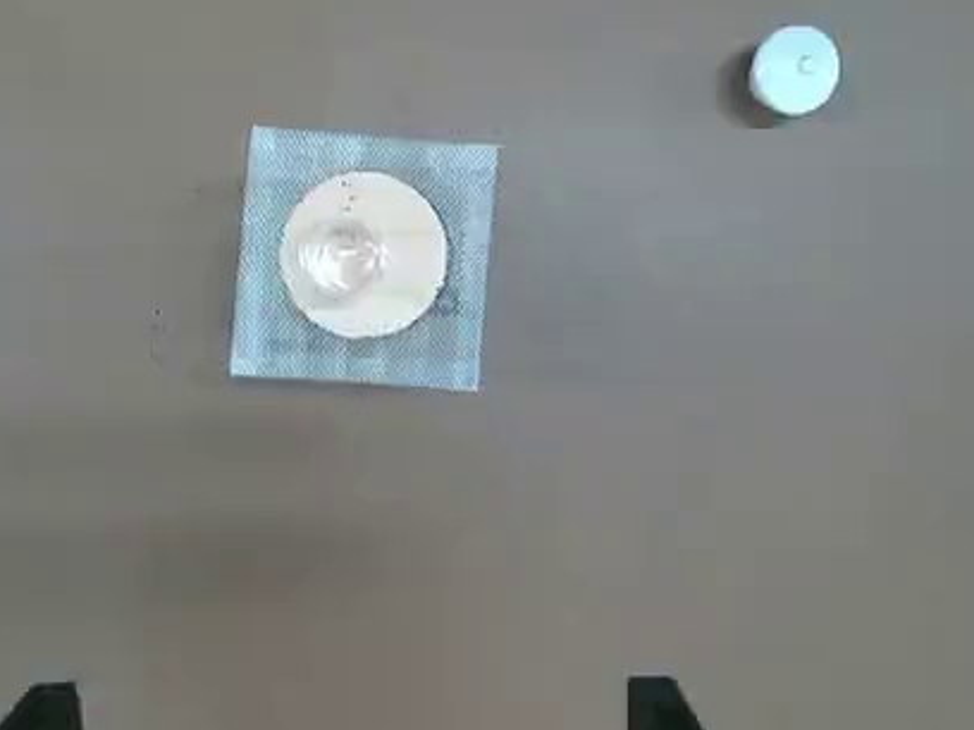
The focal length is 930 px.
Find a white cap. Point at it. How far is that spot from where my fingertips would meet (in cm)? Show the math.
Where the fingertips would meet: at (363, 685), depth ≈ 15.6 cm
White cap: at (796, 70), depth ≈ 54.7 cm
Ahead = object depth − fingertip depth = 54.7 − 15.6 = 39.1 cm
Right of the fingertips ≈ 23.6 cm
Down from the fingertips ≈ -22.8 cm
Straight-line distance = √(ahead² + right² + down²) = √(39.1² + 23.6² + (-22.8)²) = 51.0 cm
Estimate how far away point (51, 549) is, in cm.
60.6
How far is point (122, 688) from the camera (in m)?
0.613
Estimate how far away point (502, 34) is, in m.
0.583
